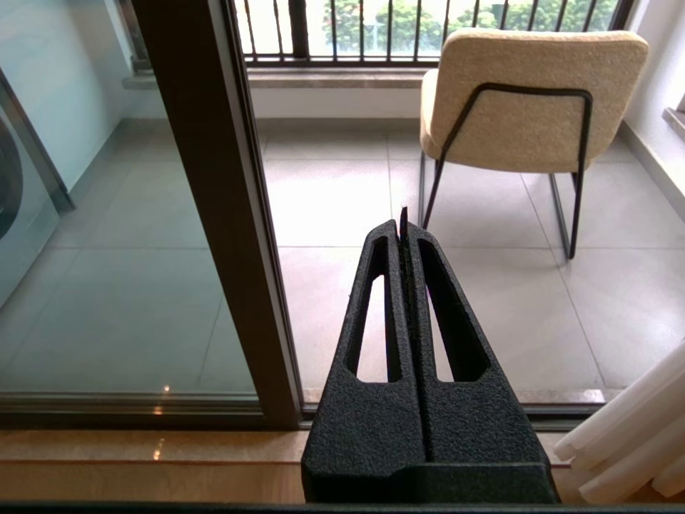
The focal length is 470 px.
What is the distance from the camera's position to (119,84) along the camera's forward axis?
520mm

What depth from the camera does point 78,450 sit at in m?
1.108

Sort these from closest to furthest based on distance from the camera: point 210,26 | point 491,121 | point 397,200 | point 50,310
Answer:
point 210,26, point 50,310, point 491,121, point 397,200

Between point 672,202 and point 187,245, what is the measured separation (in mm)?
1903

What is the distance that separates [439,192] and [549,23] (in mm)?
958

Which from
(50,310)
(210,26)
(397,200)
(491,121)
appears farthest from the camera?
(397,200)

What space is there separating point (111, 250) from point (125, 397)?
519mm

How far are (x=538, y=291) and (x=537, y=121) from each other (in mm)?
562

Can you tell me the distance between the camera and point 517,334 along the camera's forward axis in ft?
4.572

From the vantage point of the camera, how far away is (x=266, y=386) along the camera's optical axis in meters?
0.950

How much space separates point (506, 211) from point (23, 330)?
1601mm

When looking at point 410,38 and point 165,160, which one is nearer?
point 165,160

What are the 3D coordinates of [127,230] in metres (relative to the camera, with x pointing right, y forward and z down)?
(-0.314, 0.688, -0.038)

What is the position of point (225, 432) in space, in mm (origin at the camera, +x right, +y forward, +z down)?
(-281, 1118, 424)

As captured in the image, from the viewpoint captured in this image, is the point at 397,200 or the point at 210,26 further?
the point at 397,200

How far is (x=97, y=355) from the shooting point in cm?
96.8

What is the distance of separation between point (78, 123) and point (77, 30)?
0.385 ft

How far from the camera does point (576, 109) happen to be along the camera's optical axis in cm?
120.9

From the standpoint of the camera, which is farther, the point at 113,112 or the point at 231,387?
the point at 231,387

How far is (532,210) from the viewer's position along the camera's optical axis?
182.8cm

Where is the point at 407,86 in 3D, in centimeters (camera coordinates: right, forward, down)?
(30.1, 217.2, -79.2)

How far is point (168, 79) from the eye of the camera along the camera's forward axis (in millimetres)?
486

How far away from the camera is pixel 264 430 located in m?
1.113
